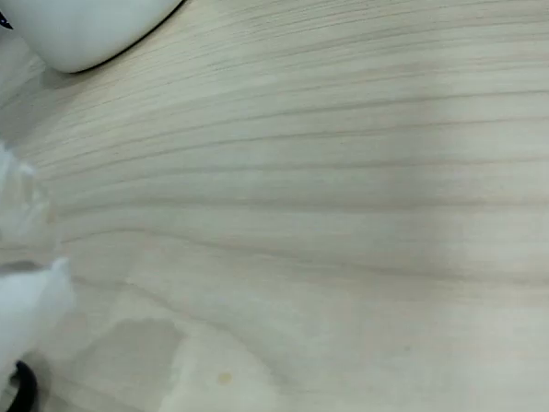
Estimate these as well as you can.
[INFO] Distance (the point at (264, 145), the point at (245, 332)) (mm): 44
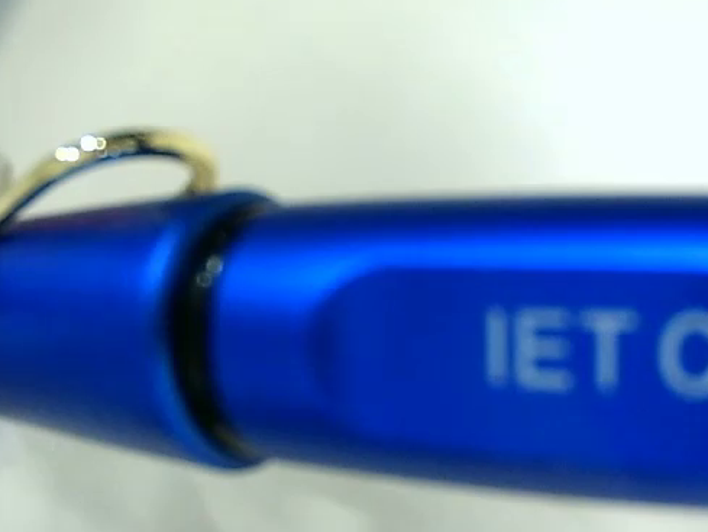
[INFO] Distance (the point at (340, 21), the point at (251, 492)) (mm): 44
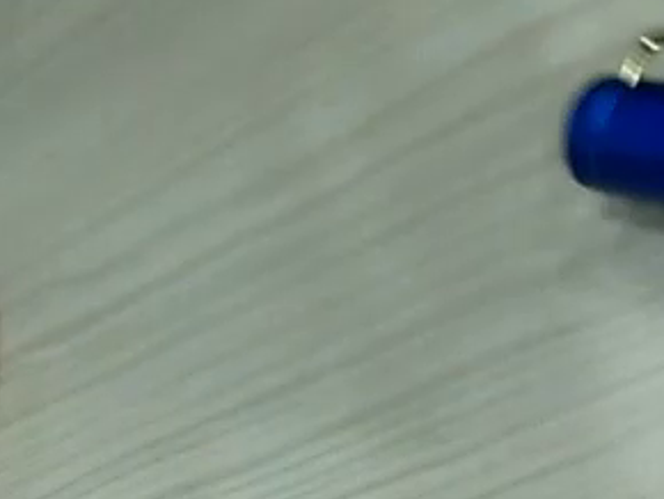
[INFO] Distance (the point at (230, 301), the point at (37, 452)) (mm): 39
